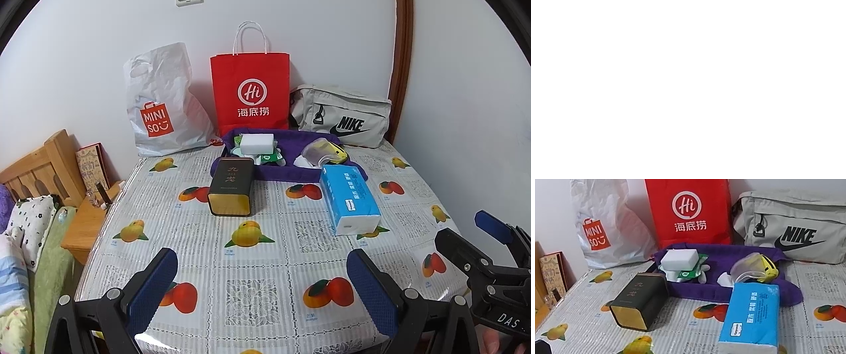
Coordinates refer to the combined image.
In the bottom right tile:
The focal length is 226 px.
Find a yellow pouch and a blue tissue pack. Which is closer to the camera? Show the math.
Yellow pouch: at (761, 264), depth ≈ 52.1 cm
Blue tissue pack: at (752, 321), depth ≈ 34.9 cm
Depths: 34.9 < 52.1
Closer to the camera: blue tissue pack
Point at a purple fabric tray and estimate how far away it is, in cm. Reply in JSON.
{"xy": [695, 290], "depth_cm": 49.3}
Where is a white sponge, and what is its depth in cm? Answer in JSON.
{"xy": [680, 259], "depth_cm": 52.3}
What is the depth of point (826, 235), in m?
0.554
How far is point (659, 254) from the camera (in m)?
0.623
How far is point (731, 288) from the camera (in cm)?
46.8
